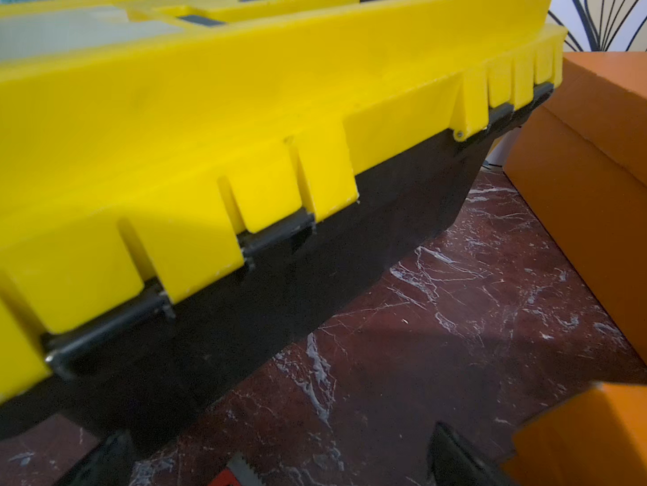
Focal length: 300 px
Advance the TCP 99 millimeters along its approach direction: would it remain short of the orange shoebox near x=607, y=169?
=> Yes.
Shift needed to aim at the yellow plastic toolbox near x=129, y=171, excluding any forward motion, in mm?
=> 39 to the left / 74 up
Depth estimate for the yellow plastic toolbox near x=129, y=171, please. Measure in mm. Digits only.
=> 76
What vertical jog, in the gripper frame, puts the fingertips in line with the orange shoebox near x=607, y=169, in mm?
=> 45 up
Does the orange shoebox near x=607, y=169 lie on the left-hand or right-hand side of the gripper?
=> right
